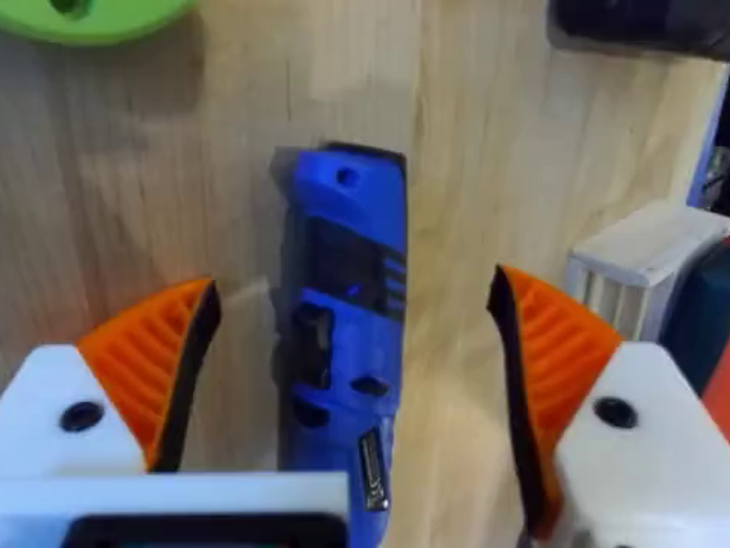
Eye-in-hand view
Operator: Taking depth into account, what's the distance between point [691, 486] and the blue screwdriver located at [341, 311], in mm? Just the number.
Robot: 112
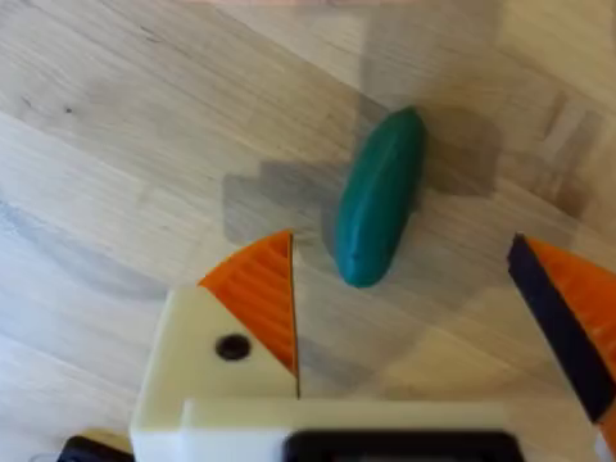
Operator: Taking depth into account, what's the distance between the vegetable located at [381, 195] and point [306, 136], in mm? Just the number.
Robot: 49
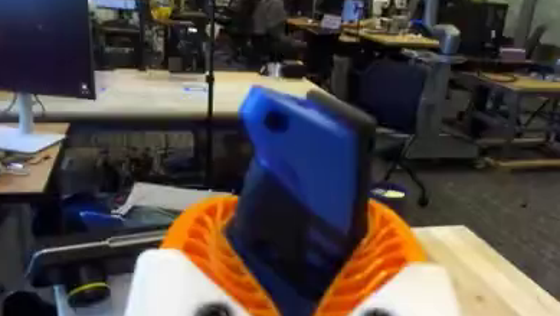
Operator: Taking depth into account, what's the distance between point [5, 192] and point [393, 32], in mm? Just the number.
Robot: 4357
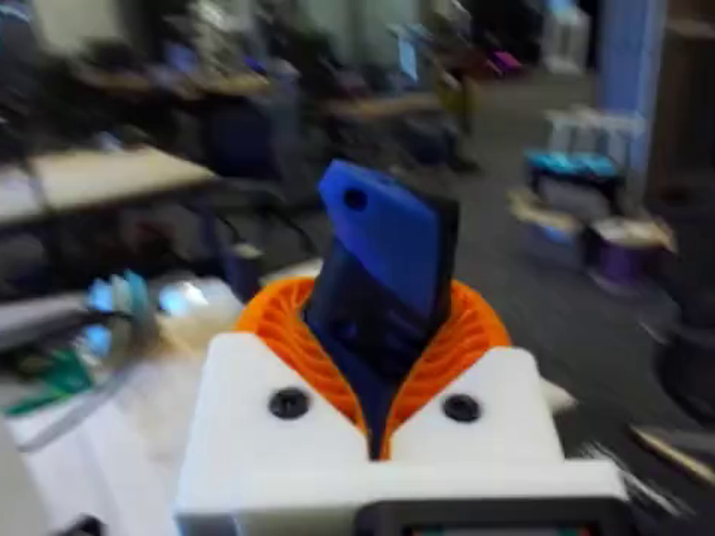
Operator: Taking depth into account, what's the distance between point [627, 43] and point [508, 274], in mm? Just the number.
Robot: 1971
